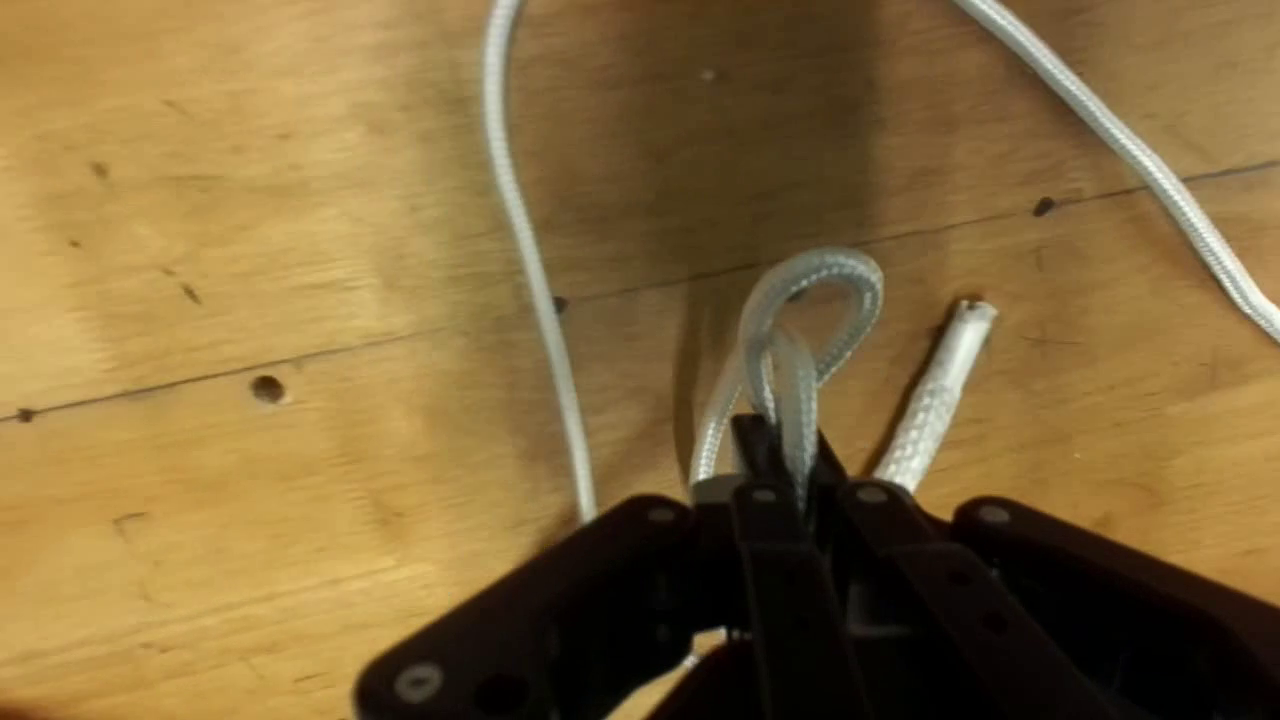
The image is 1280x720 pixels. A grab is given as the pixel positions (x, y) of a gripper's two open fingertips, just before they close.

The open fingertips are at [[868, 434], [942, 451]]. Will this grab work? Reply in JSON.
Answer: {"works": true}

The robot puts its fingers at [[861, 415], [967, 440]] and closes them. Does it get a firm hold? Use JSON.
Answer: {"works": true}

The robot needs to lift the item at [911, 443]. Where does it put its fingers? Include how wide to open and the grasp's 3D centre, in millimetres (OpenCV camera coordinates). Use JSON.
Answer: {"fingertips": [[873, 499], [990, 261]], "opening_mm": 86, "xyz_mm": [91, 8, 234]}

